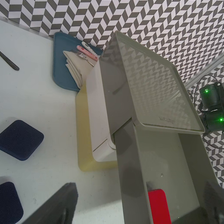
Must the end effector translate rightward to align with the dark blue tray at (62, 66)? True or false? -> False.
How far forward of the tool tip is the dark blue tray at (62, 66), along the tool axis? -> About 14.0 inches.
